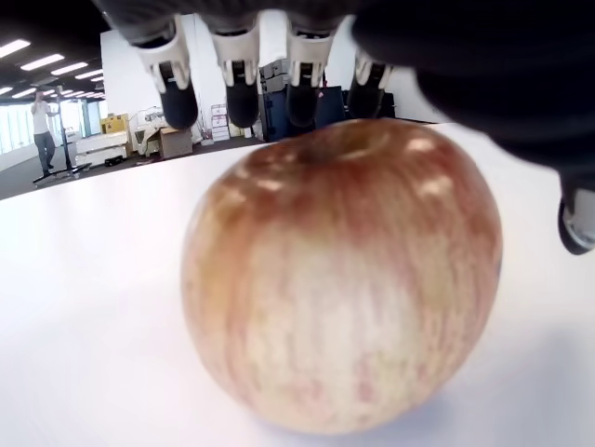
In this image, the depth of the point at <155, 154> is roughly 4.90 m.
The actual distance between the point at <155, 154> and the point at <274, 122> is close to 1.66 m.
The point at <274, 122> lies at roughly 4.63 m from the camera.
